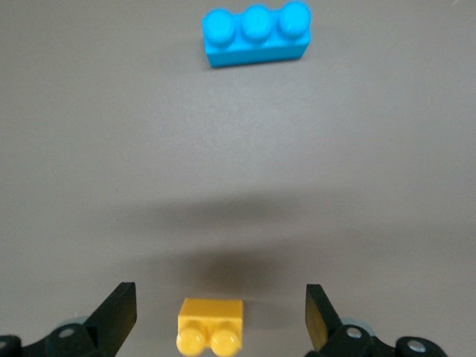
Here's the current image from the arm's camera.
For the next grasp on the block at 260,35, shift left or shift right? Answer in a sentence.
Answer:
From the hand's current position, the block at 260,35 is to the right.
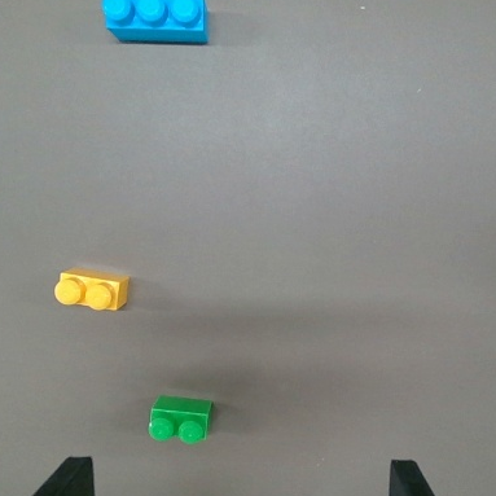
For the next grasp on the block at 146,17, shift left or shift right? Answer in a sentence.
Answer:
From the hand's current position, the block at 146,17 is to the left.
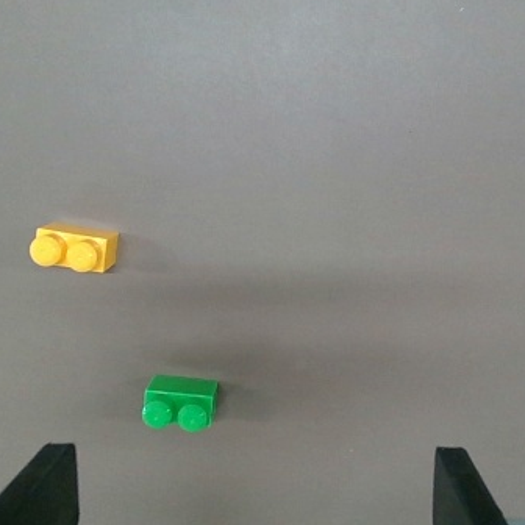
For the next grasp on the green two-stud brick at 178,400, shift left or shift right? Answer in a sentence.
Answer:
From the hand's current position, the green two-stud brick at 178,400 is to the left.
